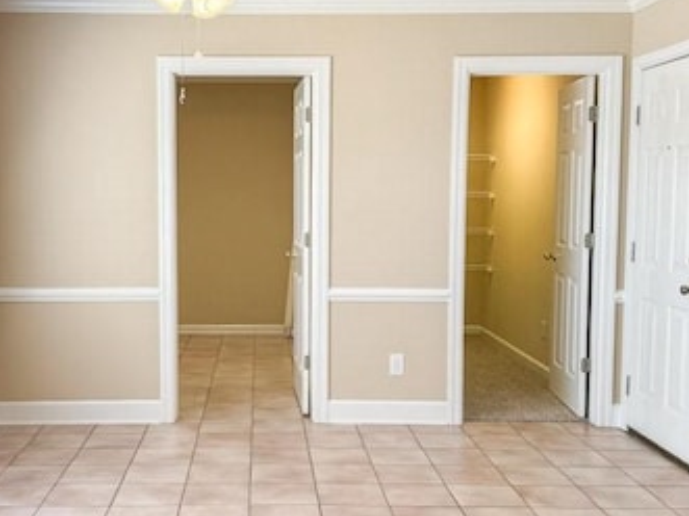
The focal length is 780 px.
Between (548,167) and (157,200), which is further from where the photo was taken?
(548,167)

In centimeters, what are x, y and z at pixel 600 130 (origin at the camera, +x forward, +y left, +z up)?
(468, -145, 73)

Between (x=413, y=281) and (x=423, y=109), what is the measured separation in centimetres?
100

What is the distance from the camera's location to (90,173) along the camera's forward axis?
4.40 m

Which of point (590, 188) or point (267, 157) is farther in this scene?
point (267, 157)

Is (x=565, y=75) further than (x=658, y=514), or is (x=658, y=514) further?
(x=565, y=75)

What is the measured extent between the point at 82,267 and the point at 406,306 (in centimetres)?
192

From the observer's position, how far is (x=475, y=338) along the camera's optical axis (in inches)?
291

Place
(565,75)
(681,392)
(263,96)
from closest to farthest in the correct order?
(681,392) < (565,75) < (263,96)

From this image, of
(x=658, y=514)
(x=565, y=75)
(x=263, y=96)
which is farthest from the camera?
(x=263, y=96)

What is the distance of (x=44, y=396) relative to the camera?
14.7ft

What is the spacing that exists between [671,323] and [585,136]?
3.95 ft

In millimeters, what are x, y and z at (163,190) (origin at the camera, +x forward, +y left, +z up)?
(4440, 1052, 391)

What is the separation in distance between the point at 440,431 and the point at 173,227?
1933 millimetres

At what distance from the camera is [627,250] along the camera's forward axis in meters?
4.64

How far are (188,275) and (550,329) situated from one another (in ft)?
11.3

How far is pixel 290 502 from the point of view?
3450mm

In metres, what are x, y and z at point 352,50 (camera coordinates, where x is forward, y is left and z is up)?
(4.51, -0.04, 1.19)

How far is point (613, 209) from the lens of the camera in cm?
466

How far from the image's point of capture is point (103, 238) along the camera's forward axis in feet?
14.6

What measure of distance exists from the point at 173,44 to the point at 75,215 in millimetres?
1135

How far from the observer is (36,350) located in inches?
175

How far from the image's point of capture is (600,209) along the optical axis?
4.70 m
